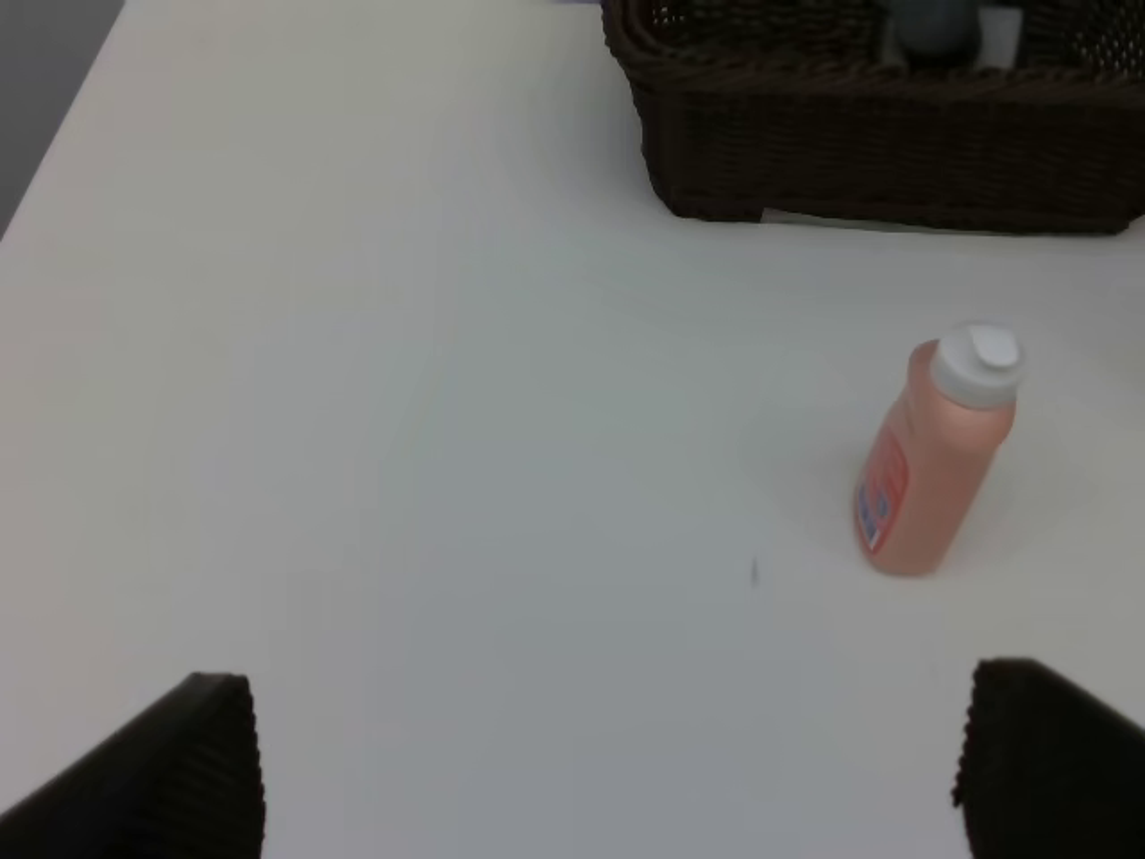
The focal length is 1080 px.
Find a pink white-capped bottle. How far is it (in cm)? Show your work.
Position in the image: (934, 457)
Endpoints: (883, 423), (987, 469)
Size in the image = √((987 − 883)² + (469 − 423)²) = 114 px
Physical size ≈ 3.9 cm
Depth = focal length × physical size / size in the image = 1080 × 3.9 / 114 = 36.9 cm
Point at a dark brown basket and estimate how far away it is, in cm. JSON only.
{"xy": [859, 151], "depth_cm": 48.0}
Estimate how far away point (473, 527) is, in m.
0.424
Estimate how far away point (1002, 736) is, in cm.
11.2
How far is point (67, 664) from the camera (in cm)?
38.3
